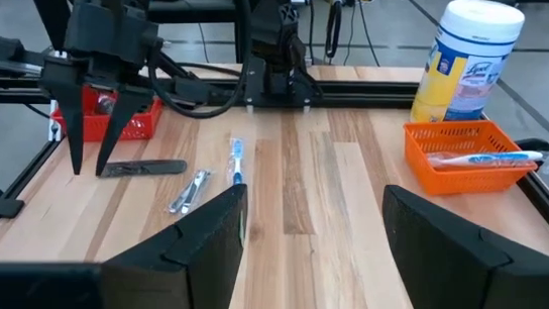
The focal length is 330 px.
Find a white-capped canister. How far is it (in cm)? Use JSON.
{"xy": [480, 24], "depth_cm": 45.3}
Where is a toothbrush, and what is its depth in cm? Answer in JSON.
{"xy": [473, 160], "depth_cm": 46.2}
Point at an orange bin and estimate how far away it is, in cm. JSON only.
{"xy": [462, 138], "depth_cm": 53.5}
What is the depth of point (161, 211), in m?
0.435
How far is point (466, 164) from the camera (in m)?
0.463
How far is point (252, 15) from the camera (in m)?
0.529
